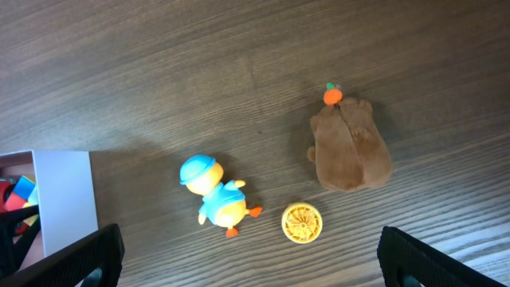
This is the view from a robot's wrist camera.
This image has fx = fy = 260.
Question: Splitting the photo into two halves along a vertical line through the gripper, is the plush toy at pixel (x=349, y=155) missing from the right or left part?
Answer: left

Question: If the coloured cube at pixel (x=14, y=202) and the plush toy traded places, would the plush toy then be on the left or right of the coloured cube at pixel (x=14, y=202) in the photo?
Answer: left

Question: Taking leftward in the camera view as positive, is the sideways position of the coloured cube at pixel (x=14, y=202) minus that of the gripper negative or positive?
Answer: positive

